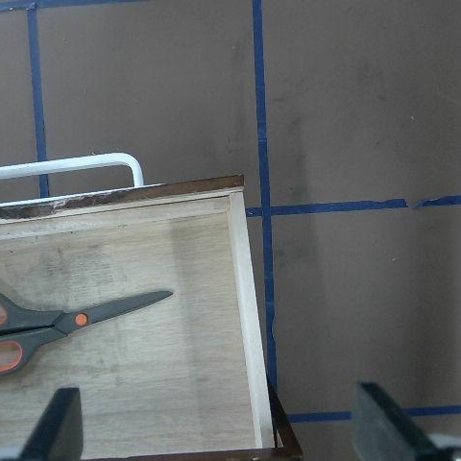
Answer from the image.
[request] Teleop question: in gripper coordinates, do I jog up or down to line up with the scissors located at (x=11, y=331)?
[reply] Down.
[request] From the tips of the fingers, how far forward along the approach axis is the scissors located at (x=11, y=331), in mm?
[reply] Approximately 217 millimetres.
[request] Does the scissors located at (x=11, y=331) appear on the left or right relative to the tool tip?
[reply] Left.
